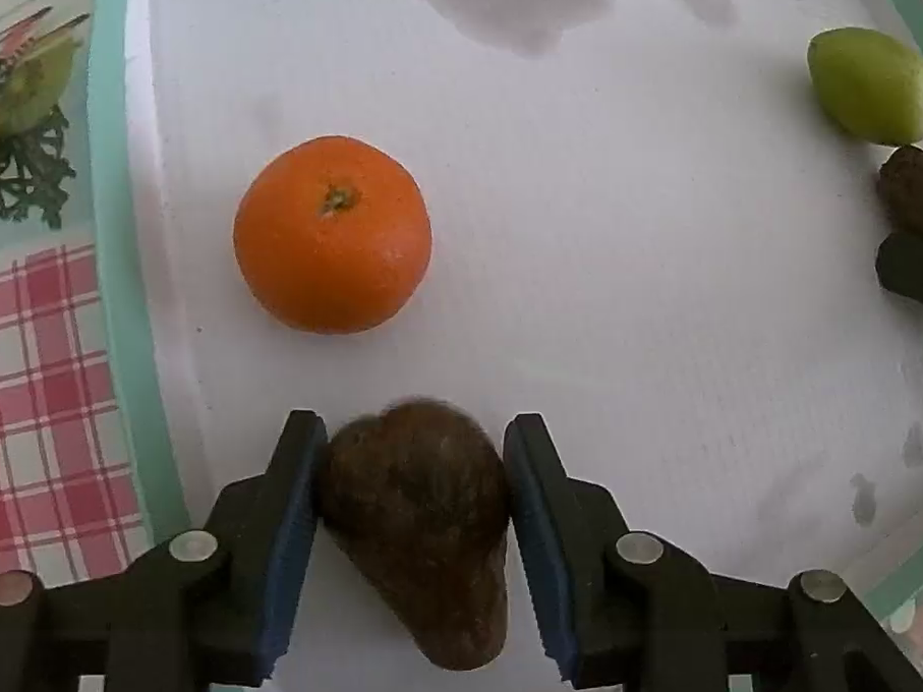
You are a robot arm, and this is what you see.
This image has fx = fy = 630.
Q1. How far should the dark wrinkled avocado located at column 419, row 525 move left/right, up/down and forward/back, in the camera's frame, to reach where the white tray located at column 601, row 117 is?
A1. right 5.1 cm, up 8.1 cm, forward 6.9 cm

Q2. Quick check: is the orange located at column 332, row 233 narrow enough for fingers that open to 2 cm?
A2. no

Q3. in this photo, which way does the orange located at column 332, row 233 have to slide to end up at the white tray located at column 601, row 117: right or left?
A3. right

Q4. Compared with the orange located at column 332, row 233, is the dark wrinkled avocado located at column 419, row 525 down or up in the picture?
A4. down

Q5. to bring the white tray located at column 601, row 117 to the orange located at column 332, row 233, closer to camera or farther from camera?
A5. closer

